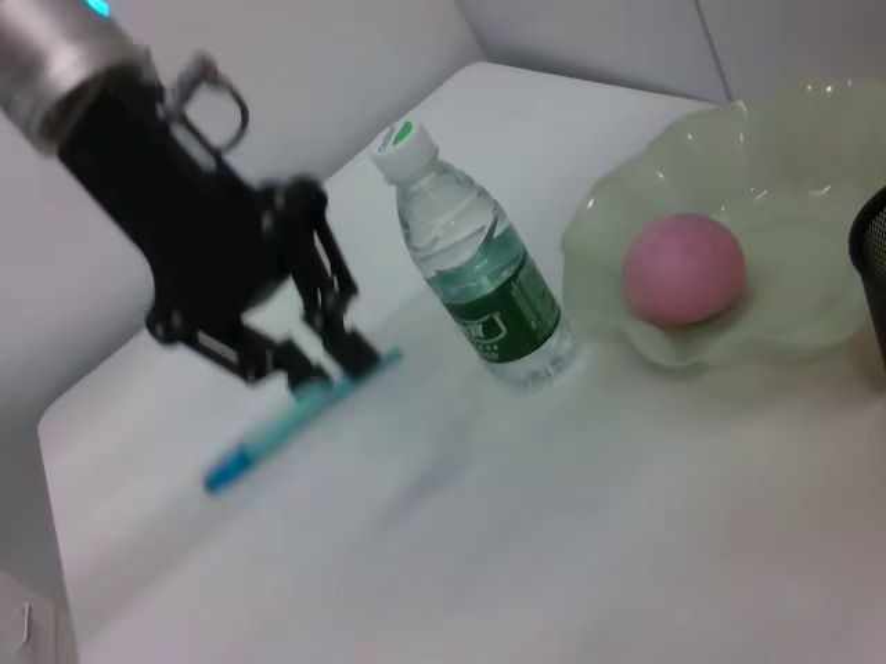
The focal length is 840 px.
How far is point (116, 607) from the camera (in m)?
0.565
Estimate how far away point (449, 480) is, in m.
0.494
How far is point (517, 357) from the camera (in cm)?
49.1
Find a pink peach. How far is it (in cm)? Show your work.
Position in the image: (681, 270)
Edges: (623, 279), (743, 262)
Span in pixels = sqrt((743 - 623)^2 + (279 - 262)^2) = 121 px
Real span: about 6.4 cm
Depth = focal length * real span / span in pixels = 840 * 6.4 / 121 = 44.4 cm
